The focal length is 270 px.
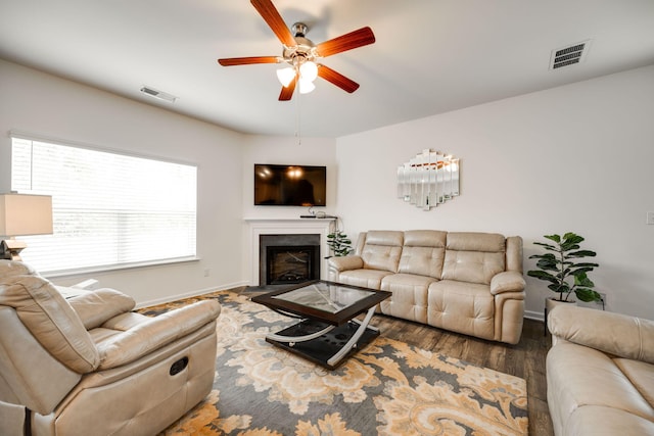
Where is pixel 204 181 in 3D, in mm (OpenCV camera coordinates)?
(-1876, -565, 4094)

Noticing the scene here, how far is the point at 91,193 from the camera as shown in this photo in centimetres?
305

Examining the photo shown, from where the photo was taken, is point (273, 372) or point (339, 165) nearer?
point (273, 372)

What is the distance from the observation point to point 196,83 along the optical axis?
2.91m

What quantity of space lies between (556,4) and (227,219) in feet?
14.4

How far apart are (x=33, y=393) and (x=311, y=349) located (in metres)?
1.64

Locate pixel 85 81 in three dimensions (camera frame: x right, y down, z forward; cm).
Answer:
(-262, -148, 289)

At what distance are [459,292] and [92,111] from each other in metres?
4.45

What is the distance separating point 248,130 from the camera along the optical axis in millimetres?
4445

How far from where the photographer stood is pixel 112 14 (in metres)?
1.94

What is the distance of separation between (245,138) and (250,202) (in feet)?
3.70

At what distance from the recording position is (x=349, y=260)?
366 cm

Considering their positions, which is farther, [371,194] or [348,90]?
[371,194]

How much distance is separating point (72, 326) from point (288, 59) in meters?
2.07

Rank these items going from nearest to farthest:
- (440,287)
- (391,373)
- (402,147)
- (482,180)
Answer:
1. (391,373)
2. (440,287)
3. (482,180)
4. (402,147)

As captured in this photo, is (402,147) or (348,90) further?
(402,147)

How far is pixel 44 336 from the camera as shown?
0.97 m

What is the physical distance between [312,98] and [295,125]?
94cm

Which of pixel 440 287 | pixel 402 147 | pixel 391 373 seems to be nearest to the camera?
pixel 391 373

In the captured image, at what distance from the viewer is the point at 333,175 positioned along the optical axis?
4914mm

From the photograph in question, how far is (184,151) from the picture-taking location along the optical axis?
3.85m

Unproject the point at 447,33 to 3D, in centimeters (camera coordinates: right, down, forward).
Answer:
(96, -148, 213)

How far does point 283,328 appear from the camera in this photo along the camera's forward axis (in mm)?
2791
